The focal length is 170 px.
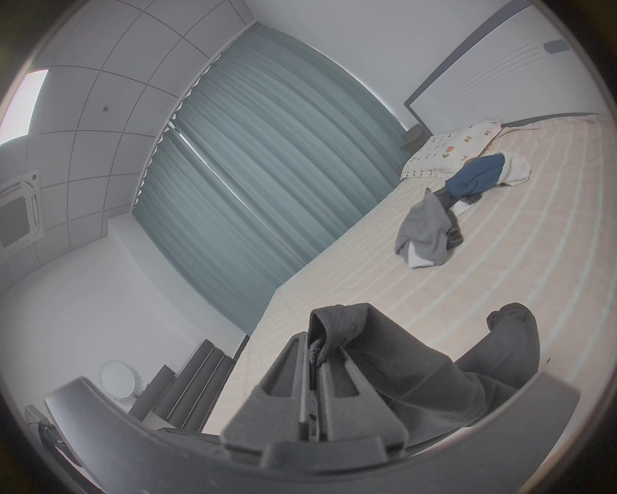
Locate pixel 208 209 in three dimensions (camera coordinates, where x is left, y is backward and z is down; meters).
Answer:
(1.161, -1.743, -0.441)

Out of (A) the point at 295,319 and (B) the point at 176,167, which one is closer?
(A) the point at 295,319

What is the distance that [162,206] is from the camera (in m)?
1.83

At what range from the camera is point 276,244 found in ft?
5.83

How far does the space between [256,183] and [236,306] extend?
5.533ft

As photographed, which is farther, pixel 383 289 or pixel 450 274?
pixel 383 289

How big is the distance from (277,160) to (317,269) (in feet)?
3.67

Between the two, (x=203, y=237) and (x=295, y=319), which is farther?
(x=203, y=237)

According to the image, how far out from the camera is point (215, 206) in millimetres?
1723

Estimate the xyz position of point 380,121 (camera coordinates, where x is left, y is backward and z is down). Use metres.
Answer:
(-0.683, -1.262, -1.186)

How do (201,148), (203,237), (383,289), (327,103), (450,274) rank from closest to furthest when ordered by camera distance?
(450,274), (383,289), (327,103), (201,148), (203,237)

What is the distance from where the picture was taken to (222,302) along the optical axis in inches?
87.35

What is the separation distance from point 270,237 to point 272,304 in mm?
735

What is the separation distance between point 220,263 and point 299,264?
103.2cm

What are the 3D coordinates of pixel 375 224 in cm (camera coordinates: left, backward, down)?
(-40.9, -95.2, -13.8)

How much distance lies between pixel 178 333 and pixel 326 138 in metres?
3.03

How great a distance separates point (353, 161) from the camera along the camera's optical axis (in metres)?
1.42

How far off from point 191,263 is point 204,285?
0.37 m

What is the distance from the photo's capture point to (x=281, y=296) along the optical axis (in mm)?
1318

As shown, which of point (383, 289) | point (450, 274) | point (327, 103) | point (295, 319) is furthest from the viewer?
point (327, 103)

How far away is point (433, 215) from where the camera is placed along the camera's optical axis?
1.258 ft

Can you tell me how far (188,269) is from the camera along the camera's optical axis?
2117 millimetres

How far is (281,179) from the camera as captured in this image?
1.55 meters
